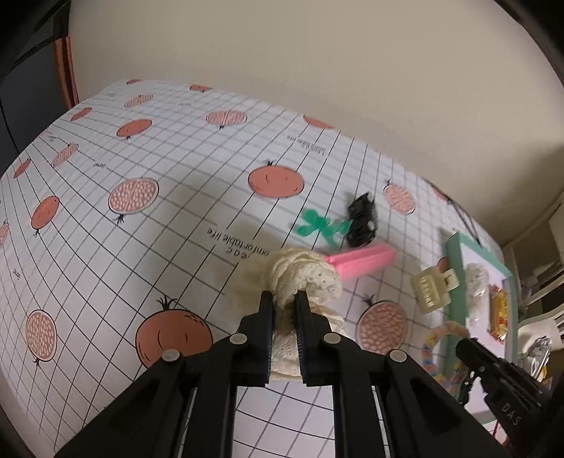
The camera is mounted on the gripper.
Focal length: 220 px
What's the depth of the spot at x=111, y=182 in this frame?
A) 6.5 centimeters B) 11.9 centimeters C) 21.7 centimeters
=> C
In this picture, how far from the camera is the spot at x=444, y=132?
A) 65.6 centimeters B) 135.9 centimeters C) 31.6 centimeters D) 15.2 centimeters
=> C
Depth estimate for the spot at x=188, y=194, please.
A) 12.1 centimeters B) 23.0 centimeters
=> B
